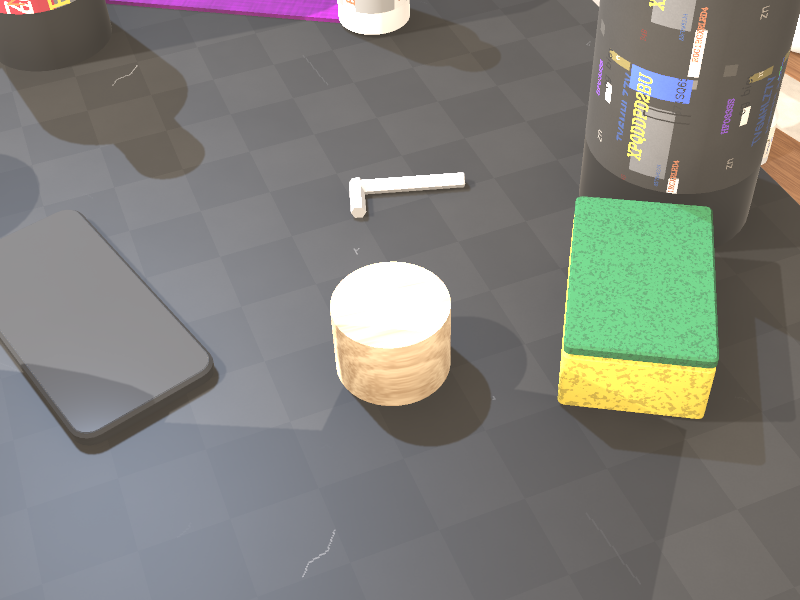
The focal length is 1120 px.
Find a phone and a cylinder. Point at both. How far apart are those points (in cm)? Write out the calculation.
Phone: pixel (91, 329), depth ≈ 52.4 cm
Cylinder: pixel (391, 333), depth ≈ 47.5 cm
Offset in the image plane ≈ 14.1 cm
Depth offset = 52.4 - 47.5 = 4.9 cm
Distance = sqrt(offset in the image plane^2 + depth offset^2) = sqrt(14.1^2 + 4.9^2) = 14.9 cm
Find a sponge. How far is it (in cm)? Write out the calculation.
Location: (640, 308)
Edges: (566, 301), (716, 313)
Size in pixels = sqrt((716 - 566)^2 + (313 - 301)^2) = 150 px
Actual size ≈ 6.3 cm
Distance = focal length * actual size / size in pixels = 1120 * 6.3 / 150 = 47.0 cm
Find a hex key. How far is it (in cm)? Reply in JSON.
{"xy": [398, 186], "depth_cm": 59.5}
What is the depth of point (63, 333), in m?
0.522
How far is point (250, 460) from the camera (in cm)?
47.8
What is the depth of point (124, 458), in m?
0.481
